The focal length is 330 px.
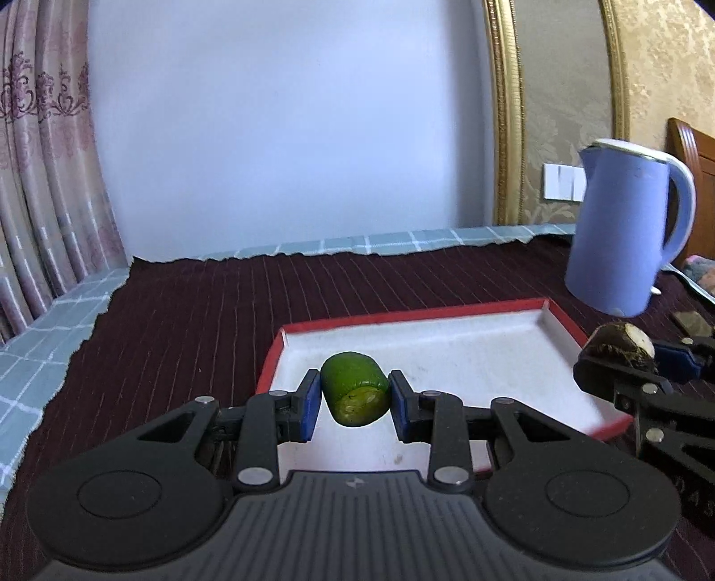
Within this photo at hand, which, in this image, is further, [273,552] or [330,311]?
[330,311]

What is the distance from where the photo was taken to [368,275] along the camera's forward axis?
514mm

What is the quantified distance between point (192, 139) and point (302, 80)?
14.29 inches

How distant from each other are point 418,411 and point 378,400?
0.101 ft

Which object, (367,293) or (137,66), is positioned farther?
(137,66)

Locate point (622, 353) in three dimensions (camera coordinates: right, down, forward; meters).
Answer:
(0.124, 0.026, 0.116)

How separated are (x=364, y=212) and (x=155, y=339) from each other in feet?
2.136

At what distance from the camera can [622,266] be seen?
33.6 centimetres

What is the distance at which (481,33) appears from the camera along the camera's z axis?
580 mm

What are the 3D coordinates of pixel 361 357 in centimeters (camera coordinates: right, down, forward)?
(0.3, 2.7, 14.9)

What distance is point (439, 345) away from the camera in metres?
0.353

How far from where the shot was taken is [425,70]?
69.2cm

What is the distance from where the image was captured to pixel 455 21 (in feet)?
1.999

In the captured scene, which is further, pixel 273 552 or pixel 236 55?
pixel 236 55

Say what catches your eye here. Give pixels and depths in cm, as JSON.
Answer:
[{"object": "green fruit", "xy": [353, 388], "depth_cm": 12.9}, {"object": "dark striped cloth", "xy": [201, 313], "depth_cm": 45.4}, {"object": "red tray", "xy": [416, 315], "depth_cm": 35.6}, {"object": "blue kettle", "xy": [625, 232], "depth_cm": 31.9}]

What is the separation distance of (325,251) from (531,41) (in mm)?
714

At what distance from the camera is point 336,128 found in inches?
31.11

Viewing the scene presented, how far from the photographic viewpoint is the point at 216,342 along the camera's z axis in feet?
1.287
